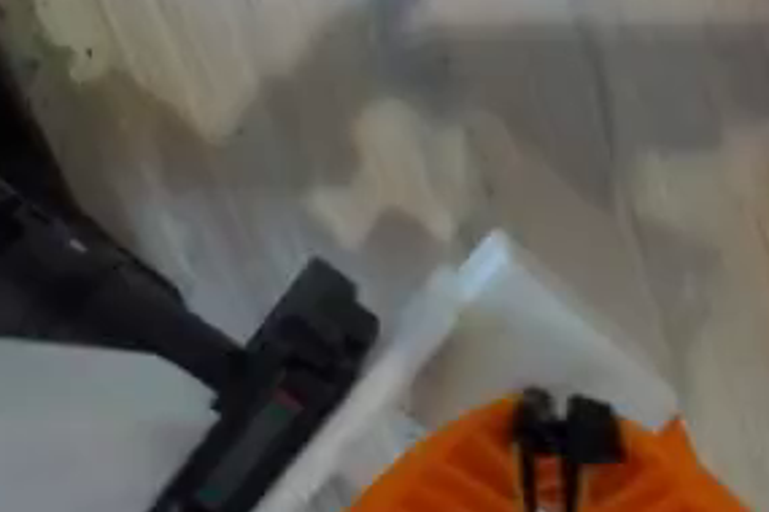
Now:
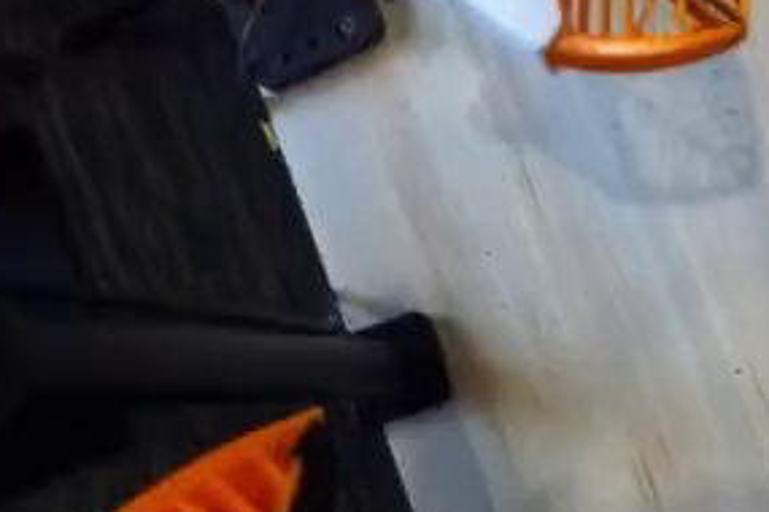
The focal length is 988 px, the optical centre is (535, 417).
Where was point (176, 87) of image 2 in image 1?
out of view
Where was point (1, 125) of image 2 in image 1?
out of view
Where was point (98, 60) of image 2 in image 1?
out of view
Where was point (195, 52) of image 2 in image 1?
out of view
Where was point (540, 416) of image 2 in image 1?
out of view
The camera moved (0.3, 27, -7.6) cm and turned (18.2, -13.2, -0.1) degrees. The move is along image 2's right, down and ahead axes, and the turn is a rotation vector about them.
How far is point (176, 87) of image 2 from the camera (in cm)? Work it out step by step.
Same point in image 1: out of view, so can't triangulate
Depth: about 144.7 cm
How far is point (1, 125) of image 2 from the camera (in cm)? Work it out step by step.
Same point in image 1: out of view, so can't triangulate
Depth: about 150.6 cm
